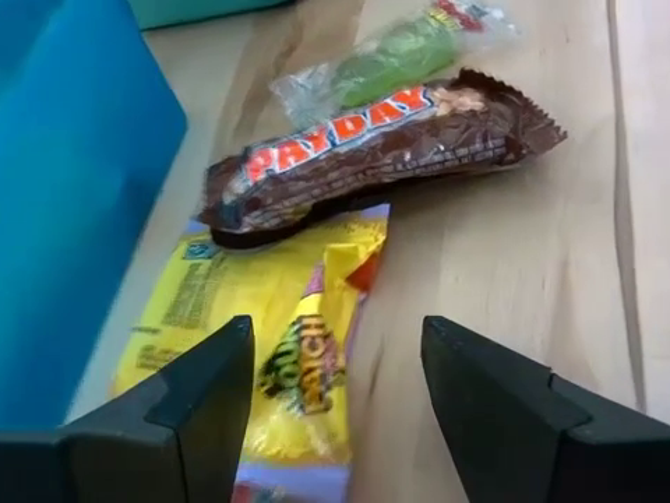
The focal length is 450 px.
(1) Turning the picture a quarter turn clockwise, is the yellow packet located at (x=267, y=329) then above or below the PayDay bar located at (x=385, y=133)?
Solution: Above.
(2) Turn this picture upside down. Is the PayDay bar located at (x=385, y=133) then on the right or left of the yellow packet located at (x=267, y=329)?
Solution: Left.
